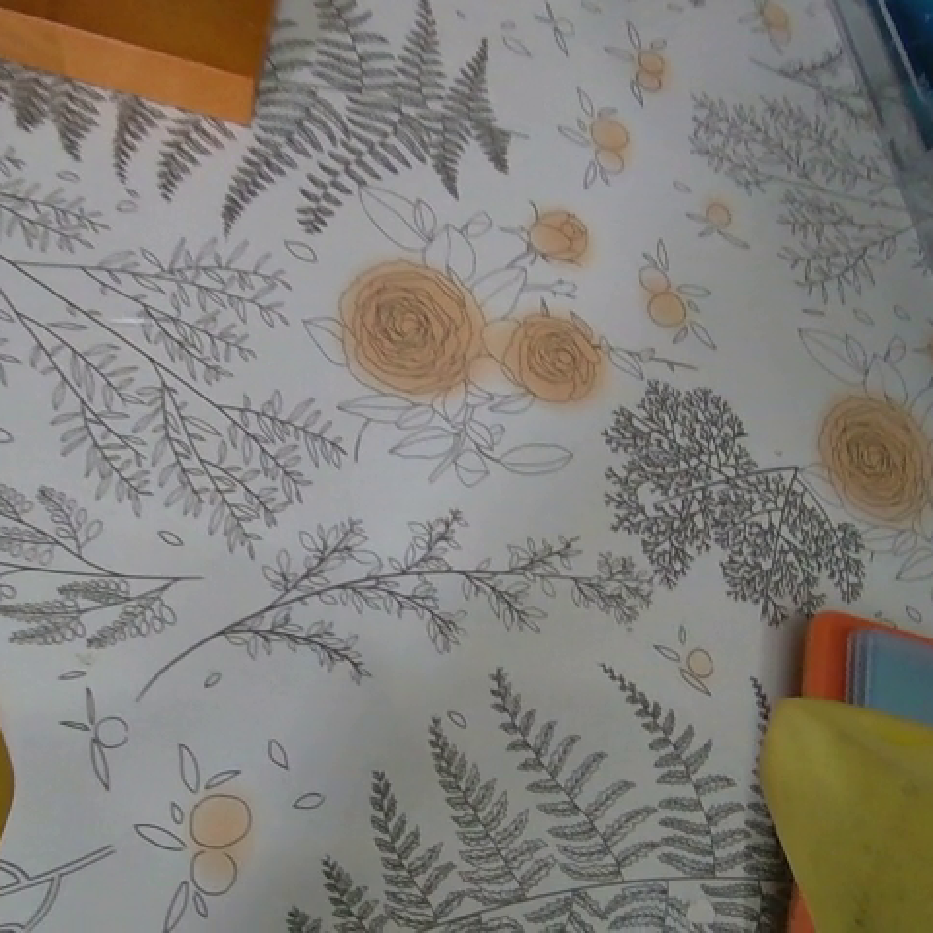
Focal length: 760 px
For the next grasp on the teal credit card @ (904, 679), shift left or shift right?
Compared with the jaws, the teal credit card @ (904, 679) is off to the right.
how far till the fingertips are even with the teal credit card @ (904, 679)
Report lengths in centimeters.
In the pointing direction, the distance still to close between the jaws and the teal credit card @ (904, 679) is 7.8 centimetres.
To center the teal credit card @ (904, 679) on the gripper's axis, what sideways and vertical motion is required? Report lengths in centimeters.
Aligning the claw with the teal credit card @ (904, 679) in the gripper's frame takes 13.3 centimetres right and 5.9 centimetres down.
